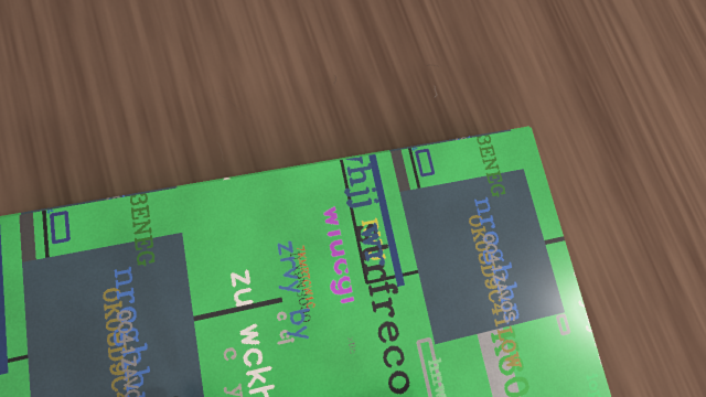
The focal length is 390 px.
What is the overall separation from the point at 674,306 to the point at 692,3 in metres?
0.162

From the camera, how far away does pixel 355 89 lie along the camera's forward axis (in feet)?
0.590

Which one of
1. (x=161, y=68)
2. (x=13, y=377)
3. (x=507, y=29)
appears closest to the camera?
(x=13, y=377)

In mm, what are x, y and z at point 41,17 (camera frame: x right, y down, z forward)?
(-137, -80, 171)

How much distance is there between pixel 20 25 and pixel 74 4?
0.024 metres

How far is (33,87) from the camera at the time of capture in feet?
0.540

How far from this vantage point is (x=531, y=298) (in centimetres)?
14.9

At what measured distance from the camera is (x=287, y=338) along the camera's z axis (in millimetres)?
137

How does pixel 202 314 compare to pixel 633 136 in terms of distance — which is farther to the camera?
pixel 633 136

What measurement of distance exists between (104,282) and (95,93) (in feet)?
0.279

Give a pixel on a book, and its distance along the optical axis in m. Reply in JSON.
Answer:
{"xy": [306, 285], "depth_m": 0.141}

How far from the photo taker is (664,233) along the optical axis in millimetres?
182

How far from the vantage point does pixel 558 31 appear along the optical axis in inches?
7.77

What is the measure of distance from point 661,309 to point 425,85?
14.8 cm

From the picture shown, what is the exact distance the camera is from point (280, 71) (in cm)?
17.8

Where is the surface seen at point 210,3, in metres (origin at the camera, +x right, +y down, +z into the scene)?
(-0.066, -0.091, 0.180)

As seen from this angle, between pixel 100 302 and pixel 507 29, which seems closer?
pixel 100 302

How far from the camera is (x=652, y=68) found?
0.199 meters
